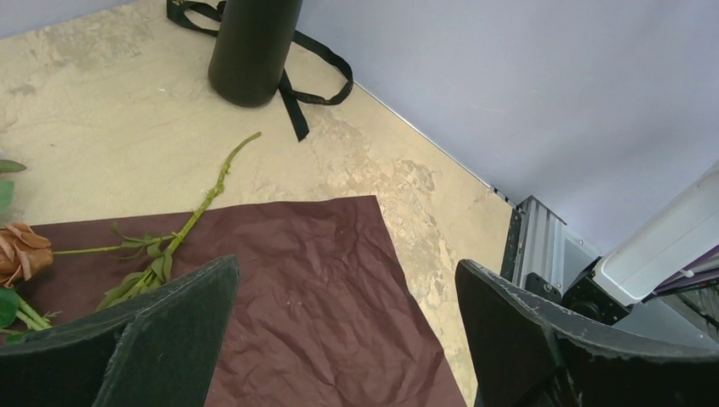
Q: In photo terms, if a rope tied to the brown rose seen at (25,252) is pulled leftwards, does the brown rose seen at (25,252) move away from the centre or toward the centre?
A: Away from the centre.
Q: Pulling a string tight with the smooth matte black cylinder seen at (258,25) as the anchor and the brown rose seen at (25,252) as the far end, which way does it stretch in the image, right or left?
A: Left.
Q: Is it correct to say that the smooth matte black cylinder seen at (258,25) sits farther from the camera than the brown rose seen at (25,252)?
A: Yes.
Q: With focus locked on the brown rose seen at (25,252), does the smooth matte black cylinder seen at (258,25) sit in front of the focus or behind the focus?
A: Behind the focus.
